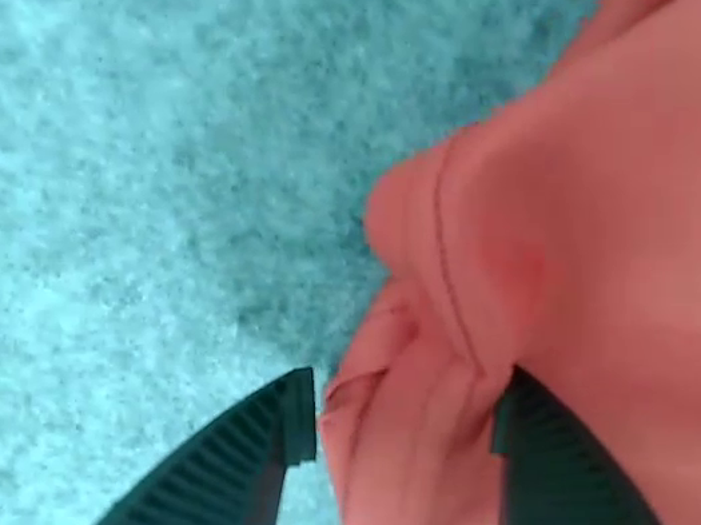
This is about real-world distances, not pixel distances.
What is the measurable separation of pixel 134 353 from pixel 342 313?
0.046m

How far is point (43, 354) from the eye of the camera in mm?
130

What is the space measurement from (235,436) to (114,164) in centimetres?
5.8

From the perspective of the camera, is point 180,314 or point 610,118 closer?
point 610,118

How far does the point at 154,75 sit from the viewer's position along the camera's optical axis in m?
0.114

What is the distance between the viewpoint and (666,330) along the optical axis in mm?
116

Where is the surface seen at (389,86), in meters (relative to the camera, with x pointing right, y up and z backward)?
(0.007, 0.033, -0.114)

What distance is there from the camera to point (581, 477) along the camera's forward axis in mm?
90

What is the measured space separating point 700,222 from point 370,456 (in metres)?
0.075

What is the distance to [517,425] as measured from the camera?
0.104m

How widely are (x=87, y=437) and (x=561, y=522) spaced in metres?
0.103

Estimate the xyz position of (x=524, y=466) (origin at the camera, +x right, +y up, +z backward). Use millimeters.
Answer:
(27, -32, -93)

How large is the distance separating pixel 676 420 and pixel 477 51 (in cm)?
8.2

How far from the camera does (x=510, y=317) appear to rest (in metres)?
0.114

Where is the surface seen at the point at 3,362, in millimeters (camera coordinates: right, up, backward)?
(-75, -22, -131)

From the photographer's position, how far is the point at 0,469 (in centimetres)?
13.8

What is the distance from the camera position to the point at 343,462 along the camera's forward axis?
0.115 metres

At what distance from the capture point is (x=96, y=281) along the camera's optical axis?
0.411 ft

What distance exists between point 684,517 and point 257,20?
5.14 inches
